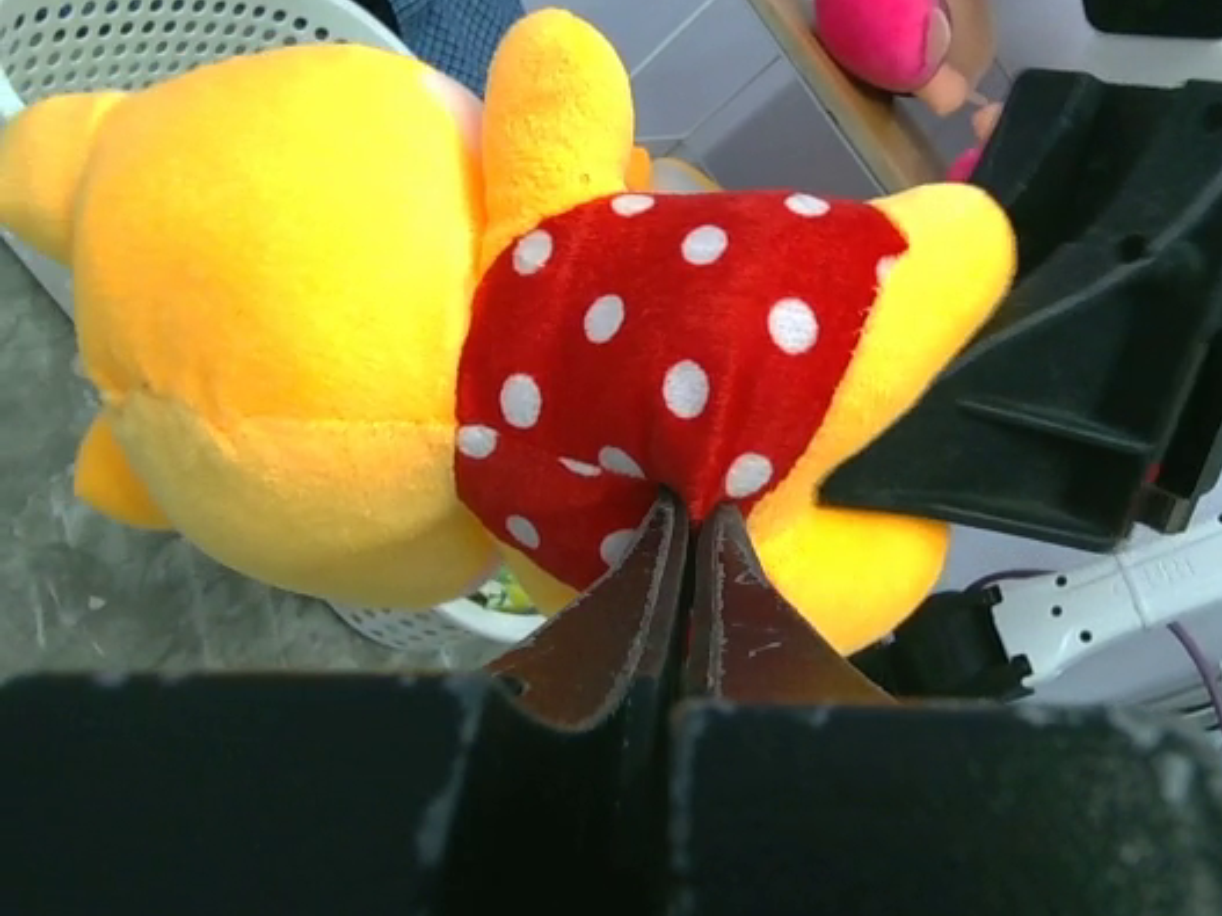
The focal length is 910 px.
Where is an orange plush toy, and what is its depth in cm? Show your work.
Position in the image: (399, 339)
Opposite edges: (72, 270), (951, 355)
Apparent size = √((951 - 72)² + (355 - 270)²) = 883 px
True size ≈ 15.3 cm
Depth = focal length × true size / apparent size = 910 × 15.3 / 883 = 15.8 cm
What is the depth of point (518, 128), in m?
0.164
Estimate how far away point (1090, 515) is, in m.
0.194
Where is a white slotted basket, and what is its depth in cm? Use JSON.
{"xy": [121, 19], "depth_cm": 39.8}
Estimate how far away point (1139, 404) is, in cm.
18.9
